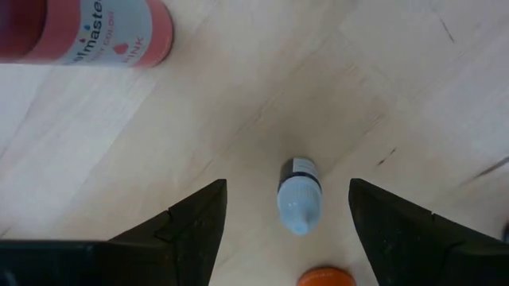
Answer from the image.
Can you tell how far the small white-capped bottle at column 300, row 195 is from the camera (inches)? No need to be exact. 4 in or so.
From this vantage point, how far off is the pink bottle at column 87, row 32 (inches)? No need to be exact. Approximately 3 in.
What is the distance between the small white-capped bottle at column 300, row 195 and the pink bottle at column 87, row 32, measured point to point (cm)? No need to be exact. Approximately 9 cm.
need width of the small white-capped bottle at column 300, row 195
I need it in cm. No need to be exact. About 2 cm.
